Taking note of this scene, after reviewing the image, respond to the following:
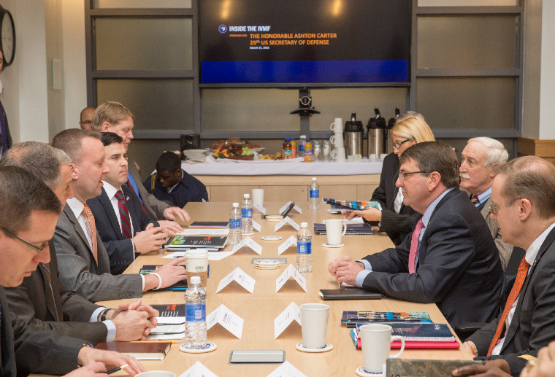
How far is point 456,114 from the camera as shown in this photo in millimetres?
6855

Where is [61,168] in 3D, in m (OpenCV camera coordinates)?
(-0.70, -0.07, 2.15)

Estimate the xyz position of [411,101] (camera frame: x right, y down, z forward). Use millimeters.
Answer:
(1366, -886, 6707)

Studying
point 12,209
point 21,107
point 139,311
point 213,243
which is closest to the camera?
point 12,209

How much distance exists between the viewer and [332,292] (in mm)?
2320

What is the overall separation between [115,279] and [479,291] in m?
1.37

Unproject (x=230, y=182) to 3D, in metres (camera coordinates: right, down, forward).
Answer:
(-0.44, -0.05, 6.17)

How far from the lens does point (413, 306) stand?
7.25 feet

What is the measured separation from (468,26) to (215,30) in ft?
8.46

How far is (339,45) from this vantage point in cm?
664

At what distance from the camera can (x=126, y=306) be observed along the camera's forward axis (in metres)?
1.99

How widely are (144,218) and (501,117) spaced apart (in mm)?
4352

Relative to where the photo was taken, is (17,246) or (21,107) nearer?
(17,246)

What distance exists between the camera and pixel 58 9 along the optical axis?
21.4 ft

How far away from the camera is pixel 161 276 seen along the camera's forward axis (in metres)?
2.41

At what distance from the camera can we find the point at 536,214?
6.62 feet

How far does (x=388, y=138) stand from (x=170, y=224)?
3.49 m

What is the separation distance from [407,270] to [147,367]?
1584mm

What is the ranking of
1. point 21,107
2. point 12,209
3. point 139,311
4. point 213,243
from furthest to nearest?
point 21,107, point 213,243, point 139,311, point 12,209

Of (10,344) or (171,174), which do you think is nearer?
(10,344)

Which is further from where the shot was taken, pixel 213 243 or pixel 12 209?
pixel 213 243

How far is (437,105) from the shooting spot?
6852 mm

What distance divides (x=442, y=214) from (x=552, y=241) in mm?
575
